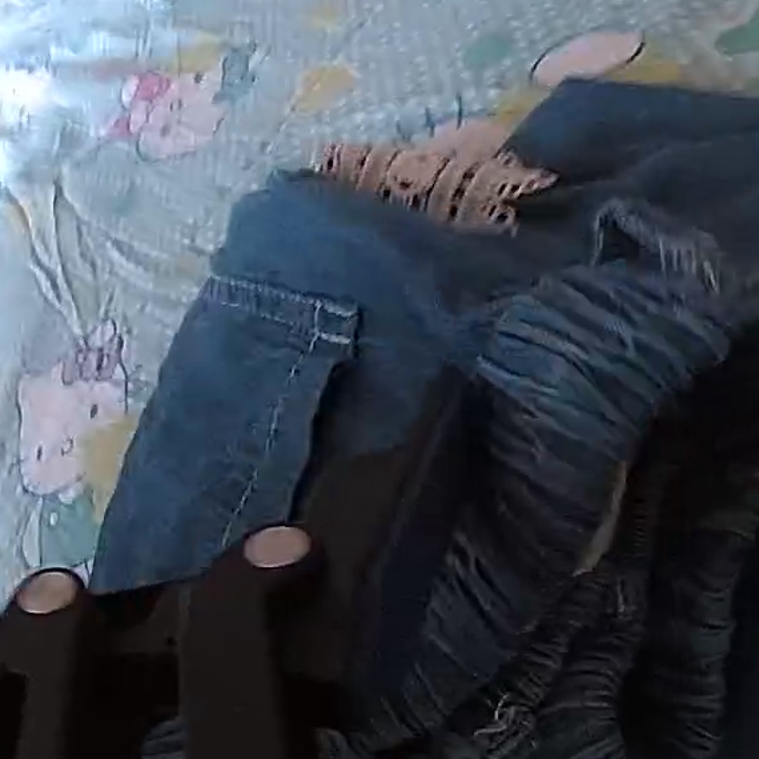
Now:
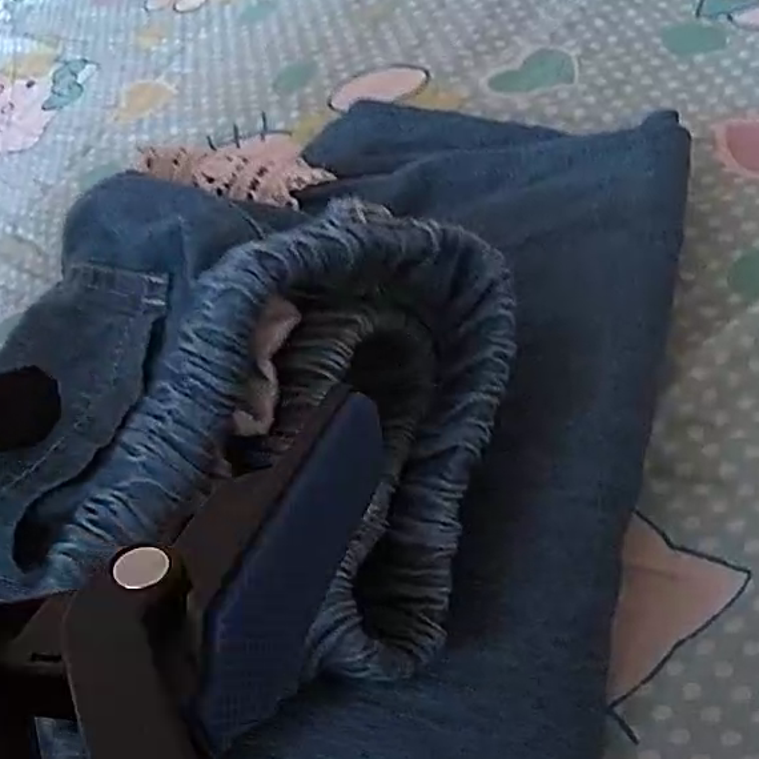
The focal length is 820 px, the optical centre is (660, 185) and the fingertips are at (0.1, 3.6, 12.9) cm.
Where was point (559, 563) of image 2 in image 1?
out of view
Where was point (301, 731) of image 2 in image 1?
out of view
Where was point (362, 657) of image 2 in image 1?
out of view
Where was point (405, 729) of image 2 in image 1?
out of view
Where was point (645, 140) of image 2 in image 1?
out of view
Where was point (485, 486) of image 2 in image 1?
[757, 571]
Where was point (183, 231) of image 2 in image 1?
[378, 254]
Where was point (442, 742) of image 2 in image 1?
out of view
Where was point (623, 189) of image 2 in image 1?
out of view
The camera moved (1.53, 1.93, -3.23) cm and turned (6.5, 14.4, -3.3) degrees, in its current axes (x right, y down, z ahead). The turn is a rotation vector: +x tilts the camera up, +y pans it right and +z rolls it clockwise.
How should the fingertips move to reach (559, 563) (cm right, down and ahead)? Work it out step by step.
Match in image 1: out of view, so can't triangulate
Estimated depth ~ 14.7 cm
Right of the camera ~ -2.0 cm
Down from the camera ~ 7.4 cm
From the fingertips = (right, down, depth) - fingertips = (-2.0, 7.4, 14.7) - (0.1, 3.6, 12.9) = (-2.1, 3.8, 1.8) cm
Between the fingers? no
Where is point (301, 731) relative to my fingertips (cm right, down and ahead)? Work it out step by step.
Match in image 1: out of view, so can't triangulate
Estimated depth ~ 12.0 cm
Right of the camera ~ -6.9 cm
Down from the camera ~ 10.5 cm
From the fingertips = (right, down, depth) - fingertips = (-6.9, 10.5, 12.0) - (0.1, 3.6, 12.9) = (-7.0, 6.9, -0.9) cm
Between the fingers? no
